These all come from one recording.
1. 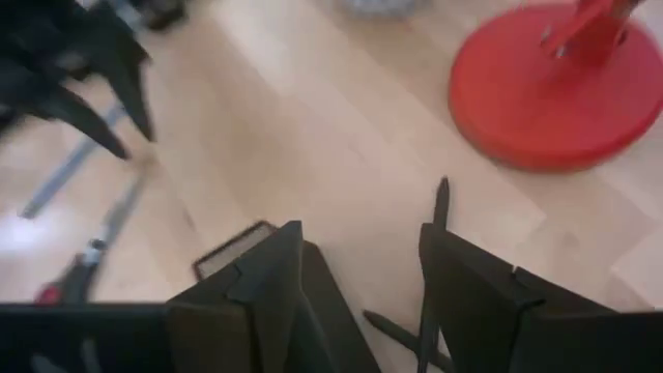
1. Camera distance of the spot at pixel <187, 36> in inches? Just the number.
16.0
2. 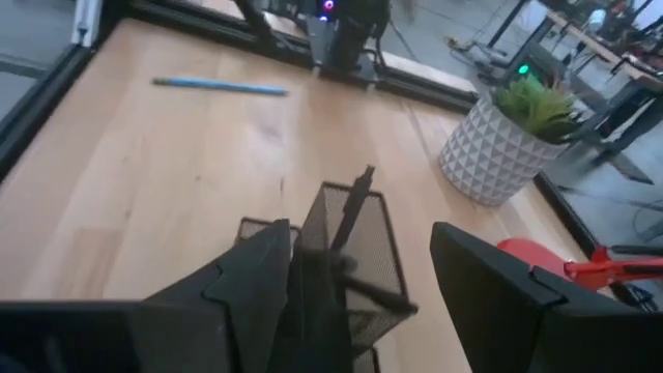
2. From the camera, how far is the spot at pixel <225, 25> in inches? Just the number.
21.3
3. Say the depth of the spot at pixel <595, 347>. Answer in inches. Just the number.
1.9
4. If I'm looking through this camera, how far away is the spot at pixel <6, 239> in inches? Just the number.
9.4
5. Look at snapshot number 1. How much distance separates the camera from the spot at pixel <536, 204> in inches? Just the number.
9.8
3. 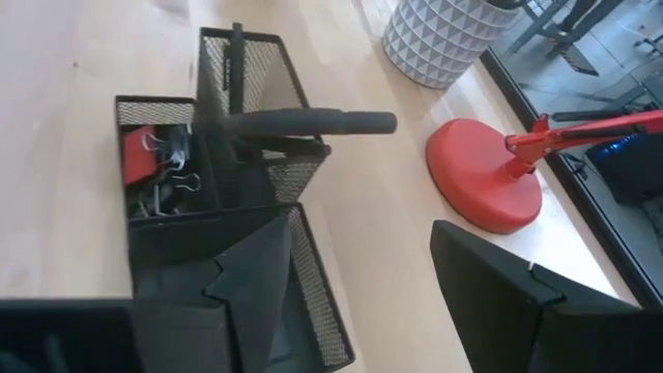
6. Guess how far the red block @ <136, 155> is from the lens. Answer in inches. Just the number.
9.1
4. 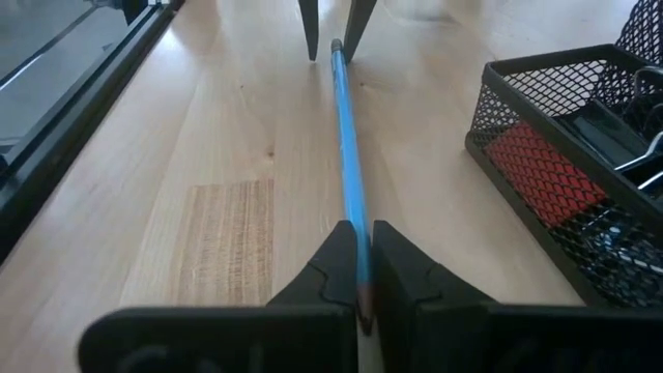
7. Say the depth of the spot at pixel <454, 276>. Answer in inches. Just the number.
2.7
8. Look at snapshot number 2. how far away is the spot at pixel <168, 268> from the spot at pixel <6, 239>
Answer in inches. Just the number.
4.3
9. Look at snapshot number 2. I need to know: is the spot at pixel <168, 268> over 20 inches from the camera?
nope
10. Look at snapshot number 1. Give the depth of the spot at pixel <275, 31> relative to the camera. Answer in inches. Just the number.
14.7
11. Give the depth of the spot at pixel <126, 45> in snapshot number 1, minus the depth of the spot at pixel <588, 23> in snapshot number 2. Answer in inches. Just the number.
-116.9
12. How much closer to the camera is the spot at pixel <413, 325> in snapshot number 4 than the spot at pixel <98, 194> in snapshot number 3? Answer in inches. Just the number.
6.4
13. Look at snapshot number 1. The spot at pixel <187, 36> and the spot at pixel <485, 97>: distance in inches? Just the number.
13.7
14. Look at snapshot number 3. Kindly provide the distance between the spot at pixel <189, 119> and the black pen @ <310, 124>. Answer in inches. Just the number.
6.2
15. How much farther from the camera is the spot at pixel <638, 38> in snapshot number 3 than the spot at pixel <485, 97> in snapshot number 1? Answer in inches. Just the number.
119.0
